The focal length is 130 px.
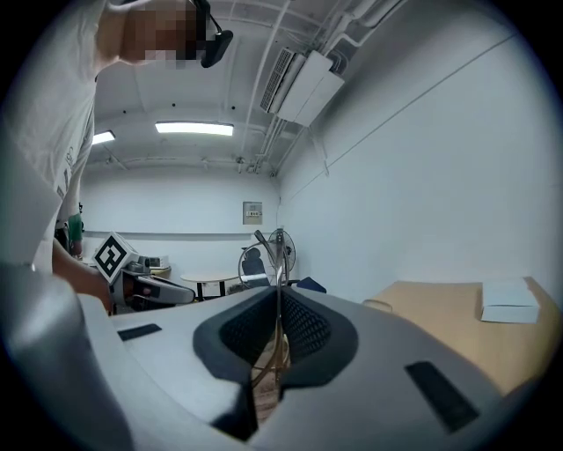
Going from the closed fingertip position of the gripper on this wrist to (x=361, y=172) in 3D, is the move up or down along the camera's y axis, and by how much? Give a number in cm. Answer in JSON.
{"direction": "up", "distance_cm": 54.0}

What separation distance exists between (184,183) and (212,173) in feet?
2.225

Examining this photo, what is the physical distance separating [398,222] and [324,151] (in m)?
1.347

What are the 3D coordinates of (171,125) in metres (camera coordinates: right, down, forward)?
(-1.533, -1.334, 1.294)

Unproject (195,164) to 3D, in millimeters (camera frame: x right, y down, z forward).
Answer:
(-1936, -1275, 2563)

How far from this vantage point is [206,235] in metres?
2.535

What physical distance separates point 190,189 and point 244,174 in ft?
4.248

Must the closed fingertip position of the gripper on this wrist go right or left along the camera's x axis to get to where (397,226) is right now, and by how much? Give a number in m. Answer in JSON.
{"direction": "right", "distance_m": 0.933}

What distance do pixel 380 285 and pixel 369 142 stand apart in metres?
1.358

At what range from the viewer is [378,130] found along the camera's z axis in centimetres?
93.4

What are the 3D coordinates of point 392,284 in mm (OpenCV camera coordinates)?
(863, 491, 793)

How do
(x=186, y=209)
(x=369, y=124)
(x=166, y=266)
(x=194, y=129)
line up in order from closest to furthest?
(x=369, y=124), (x=194, y=129), (x=166, y=266), (x=186, y=209)

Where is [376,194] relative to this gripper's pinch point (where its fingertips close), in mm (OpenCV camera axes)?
(867, -294, 941)

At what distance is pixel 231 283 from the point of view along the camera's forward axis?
2.382 metres

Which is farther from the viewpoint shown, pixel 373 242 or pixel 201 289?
pixel 201 289

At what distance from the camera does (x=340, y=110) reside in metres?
1.323

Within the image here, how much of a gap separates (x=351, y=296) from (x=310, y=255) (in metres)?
0.886

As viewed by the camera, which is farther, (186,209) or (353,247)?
(186,209)

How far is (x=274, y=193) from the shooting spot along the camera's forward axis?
10.513ft

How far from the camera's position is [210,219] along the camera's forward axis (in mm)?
2606

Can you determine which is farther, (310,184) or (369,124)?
(310,184)

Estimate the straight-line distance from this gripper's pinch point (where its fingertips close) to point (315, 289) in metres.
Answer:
1.215

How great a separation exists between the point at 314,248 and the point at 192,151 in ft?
10.056

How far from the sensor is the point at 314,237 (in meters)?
1.931

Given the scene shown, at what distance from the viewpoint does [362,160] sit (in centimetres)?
115.0

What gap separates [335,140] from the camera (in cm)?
148.0

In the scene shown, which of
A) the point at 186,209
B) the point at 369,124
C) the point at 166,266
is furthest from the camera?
the point at 186,209
